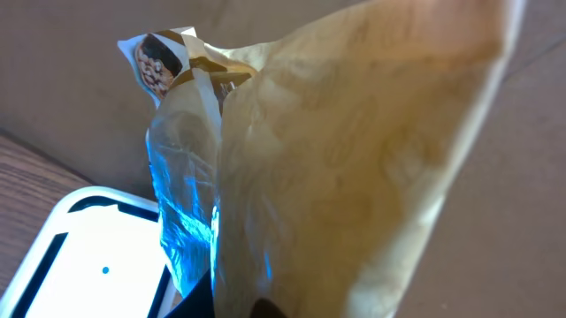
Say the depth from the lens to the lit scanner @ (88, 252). 17.2 cm.
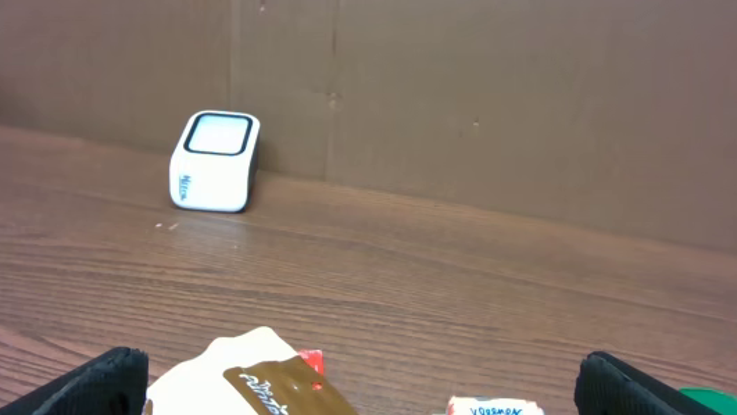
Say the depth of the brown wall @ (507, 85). 54.8 cm.
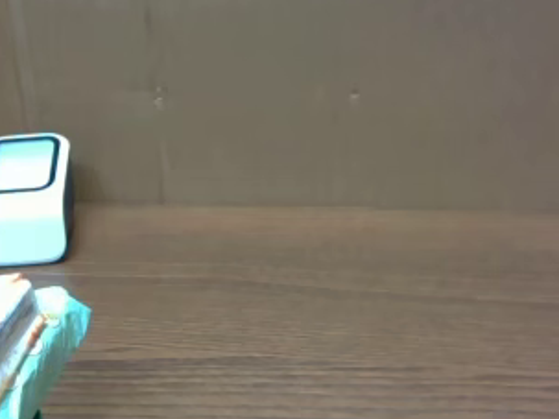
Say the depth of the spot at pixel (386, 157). 61.4 cm.
